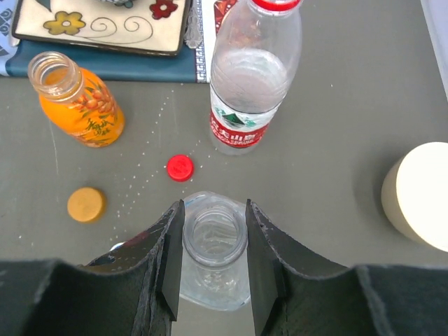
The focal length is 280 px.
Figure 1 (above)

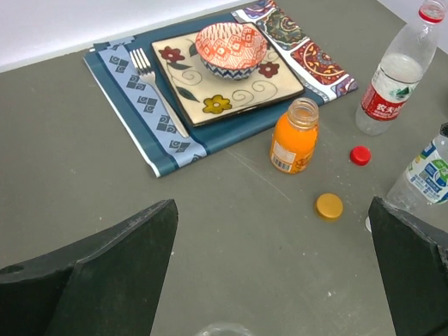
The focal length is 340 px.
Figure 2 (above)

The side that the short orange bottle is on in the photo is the right.
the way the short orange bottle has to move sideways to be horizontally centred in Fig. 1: right.
